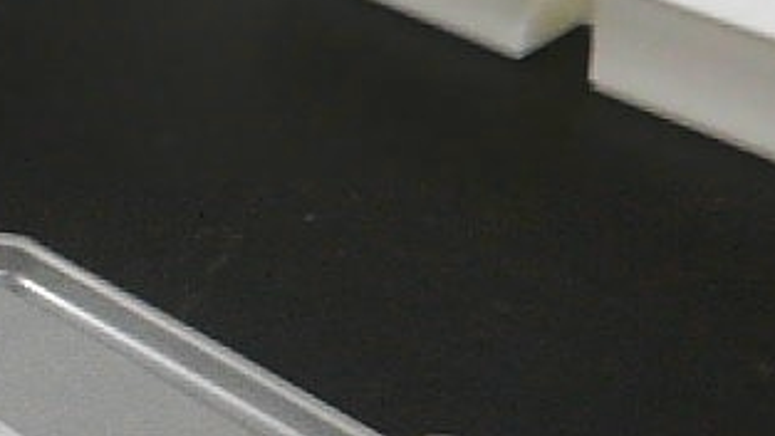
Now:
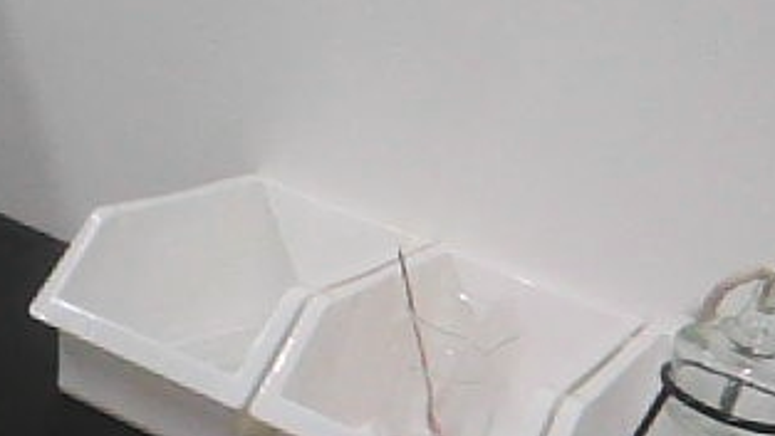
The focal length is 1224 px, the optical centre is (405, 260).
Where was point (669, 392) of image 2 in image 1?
out of view
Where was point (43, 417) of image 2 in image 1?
[254, 1]
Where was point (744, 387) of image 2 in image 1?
out of view
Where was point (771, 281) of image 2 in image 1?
out of view
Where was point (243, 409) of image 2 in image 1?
out of view
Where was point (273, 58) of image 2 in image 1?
out of view
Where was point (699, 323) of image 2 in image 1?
out of view
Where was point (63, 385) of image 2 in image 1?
out of view
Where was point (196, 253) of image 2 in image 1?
out of view
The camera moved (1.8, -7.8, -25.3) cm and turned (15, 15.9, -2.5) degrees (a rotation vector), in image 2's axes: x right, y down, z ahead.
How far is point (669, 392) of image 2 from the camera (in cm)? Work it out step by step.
Same point in image 1: out of view, so can't triangulate
Depth ≈ 67.2 cm
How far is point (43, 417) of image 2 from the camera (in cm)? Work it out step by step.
Same point in image 1: (254, 1)
Lens distortion: small
Without the rotation = (254, 1) rotated by (-15, -15.9, 2.5) degrees = (-102, 306)
Shift in x = -102 - 43 = -145 px
Pixels from centre = -102 - 405 = -507 px
Depth = (focal length × move right - pixels from centre × move ahead) / shift = (1224 × 1.8 - (-507) × (-25.3)) / (-145) = (2203.2 - 12827.1) / (-145) = -10623.9 / (-145) = 73.3 cm
